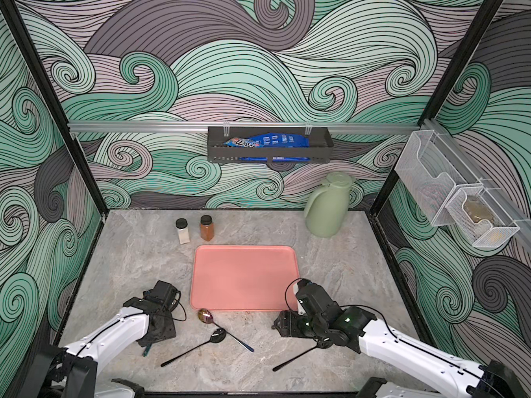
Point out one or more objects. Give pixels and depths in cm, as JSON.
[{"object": "orange spice jar", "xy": [207, 226], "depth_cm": 107.7}, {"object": "white spice jar", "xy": [181, 223], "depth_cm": 105.9}]
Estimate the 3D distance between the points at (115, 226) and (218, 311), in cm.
56.8
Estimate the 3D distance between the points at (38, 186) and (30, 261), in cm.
22.2
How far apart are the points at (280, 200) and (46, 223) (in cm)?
87.9
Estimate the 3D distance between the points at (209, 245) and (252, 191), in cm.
30.6
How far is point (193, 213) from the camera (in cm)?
123.4
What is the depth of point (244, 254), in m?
1.102
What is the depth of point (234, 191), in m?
1.211
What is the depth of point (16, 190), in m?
0.766
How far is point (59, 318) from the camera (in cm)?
95.7
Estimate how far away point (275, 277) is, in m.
1.017
